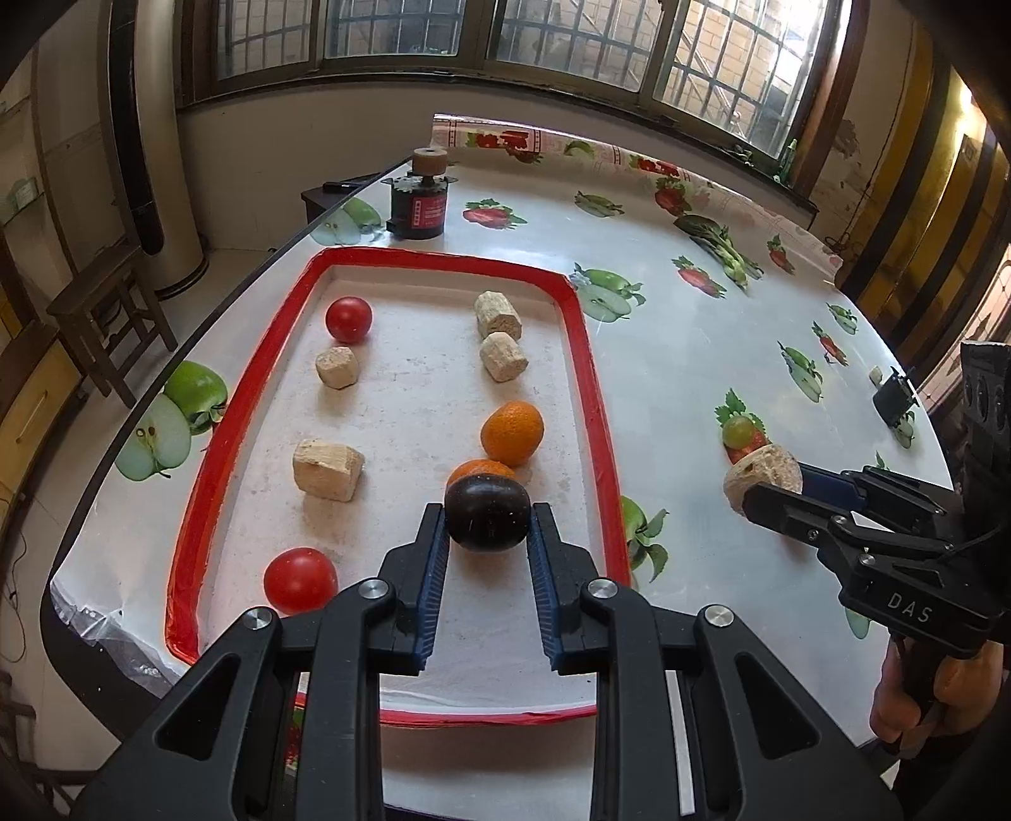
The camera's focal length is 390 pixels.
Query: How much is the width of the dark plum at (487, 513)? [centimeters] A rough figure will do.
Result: 3 cm
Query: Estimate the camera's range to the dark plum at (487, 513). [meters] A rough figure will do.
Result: 0.11 m
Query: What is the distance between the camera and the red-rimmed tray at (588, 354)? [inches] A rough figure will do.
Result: 10 in
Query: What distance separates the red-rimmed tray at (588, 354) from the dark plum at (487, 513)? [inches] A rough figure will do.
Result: 7 in
